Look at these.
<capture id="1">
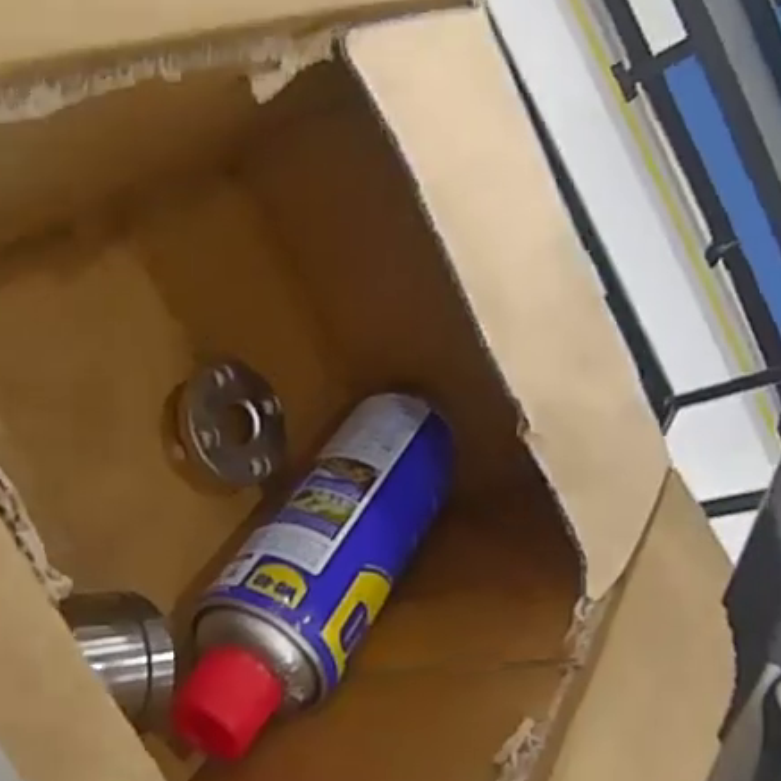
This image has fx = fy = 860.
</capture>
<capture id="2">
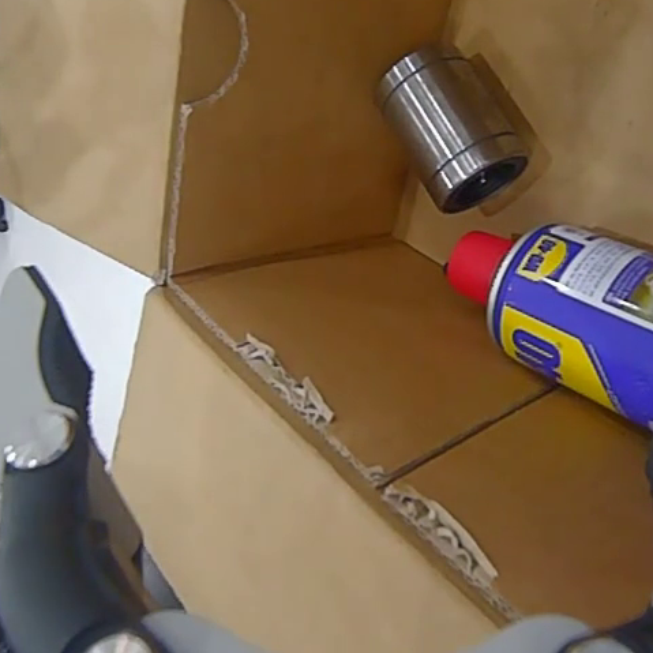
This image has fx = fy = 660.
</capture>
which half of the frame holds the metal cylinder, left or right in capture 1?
Left
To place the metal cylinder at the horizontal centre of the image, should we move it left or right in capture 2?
Left
